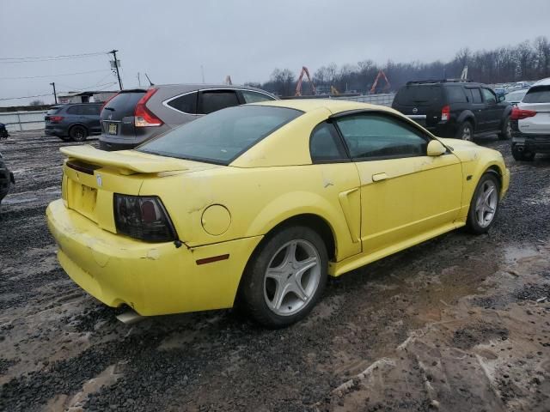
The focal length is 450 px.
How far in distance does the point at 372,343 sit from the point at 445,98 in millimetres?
9260

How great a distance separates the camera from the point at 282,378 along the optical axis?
2504 mm

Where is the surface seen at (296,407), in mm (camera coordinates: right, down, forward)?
(111, 1022, 2279)

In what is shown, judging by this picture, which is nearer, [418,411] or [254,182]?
[418,411]

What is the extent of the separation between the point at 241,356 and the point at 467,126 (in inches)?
406

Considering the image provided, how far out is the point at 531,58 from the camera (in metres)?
70.9

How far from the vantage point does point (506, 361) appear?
2609 mm

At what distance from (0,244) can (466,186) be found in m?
4.86

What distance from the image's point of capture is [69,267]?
3080 millimetres

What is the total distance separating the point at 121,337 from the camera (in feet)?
9.62

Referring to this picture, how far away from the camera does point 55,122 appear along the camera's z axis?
17.0 metres

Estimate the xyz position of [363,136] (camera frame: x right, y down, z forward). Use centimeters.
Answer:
(70, -54, 352)

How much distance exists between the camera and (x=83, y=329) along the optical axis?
3.04 meters

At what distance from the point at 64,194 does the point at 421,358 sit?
8.84 feet

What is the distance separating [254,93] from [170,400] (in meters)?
6.73

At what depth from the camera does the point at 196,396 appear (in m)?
2.37

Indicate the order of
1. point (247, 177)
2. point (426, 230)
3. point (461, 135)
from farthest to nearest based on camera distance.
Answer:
point (461, 135) → point (426, 230) → point (247, 177)

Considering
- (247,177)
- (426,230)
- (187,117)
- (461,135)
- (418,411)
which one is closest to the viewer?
(418,411)

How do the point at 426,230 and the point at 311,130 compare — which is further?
the point at 426,230

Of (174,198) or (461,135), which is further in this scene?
(461,135)

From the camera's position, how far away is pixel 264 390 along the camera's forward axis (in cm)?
241

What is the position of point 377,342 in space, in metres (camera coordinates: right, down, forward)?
(0.65, 0.86, 2.83)

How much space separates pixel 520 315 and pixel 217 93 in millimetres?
6027
